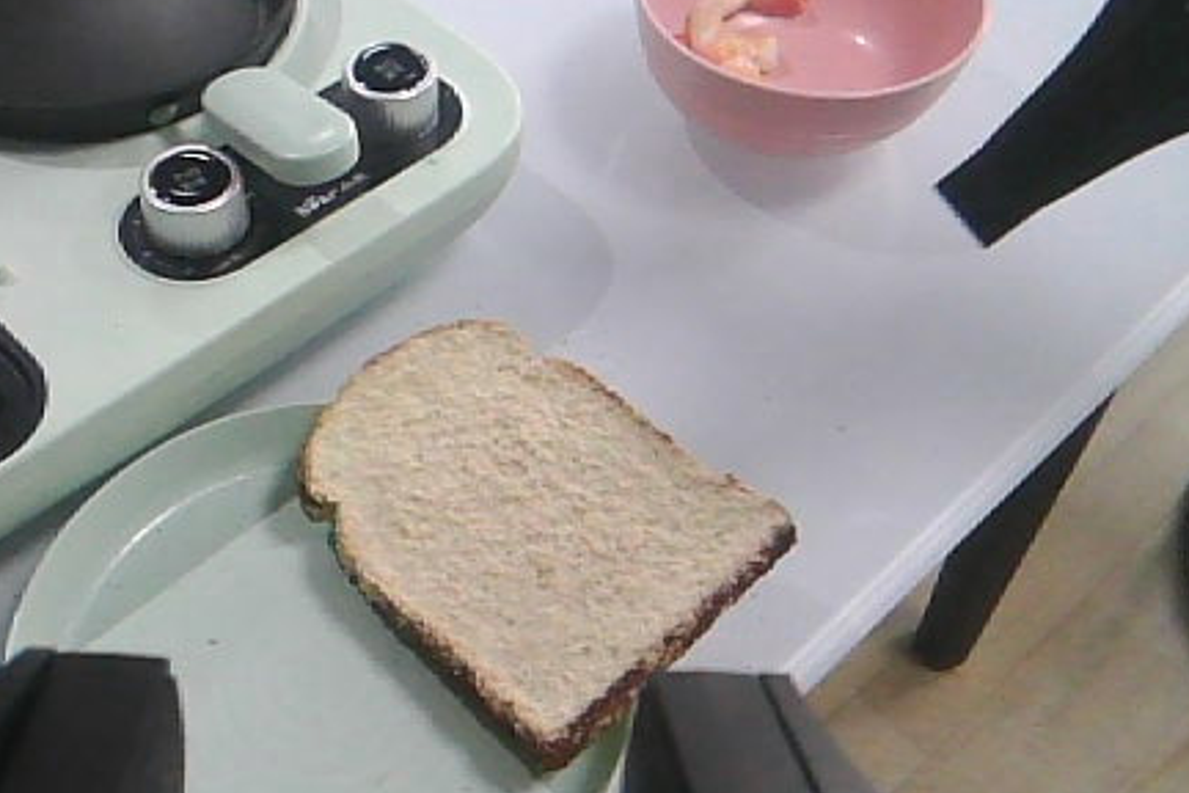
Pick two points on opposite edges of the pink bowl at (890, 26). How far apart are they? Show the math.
Physical size ≈ 13.3 cm
Edge pixels: (639, 20), (983, 20)
Size in the image = 983 - 639 = 344 px
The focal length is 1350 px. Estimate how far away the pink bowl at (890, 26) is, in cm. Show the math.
Distance = focal length * physical size / size in the image = 1350 * 13.3 / 344 = 52.2 cm
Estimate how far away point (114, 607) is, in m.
0.426
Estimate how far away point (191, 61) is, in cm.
50.0
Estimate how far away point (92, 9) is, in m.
0.522
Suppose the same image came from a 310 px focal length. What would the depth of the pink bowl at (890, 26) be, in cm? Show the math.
Distance = focal length * physical size / size in the image = 310 * 13.3 / 344 = 12.0 cm
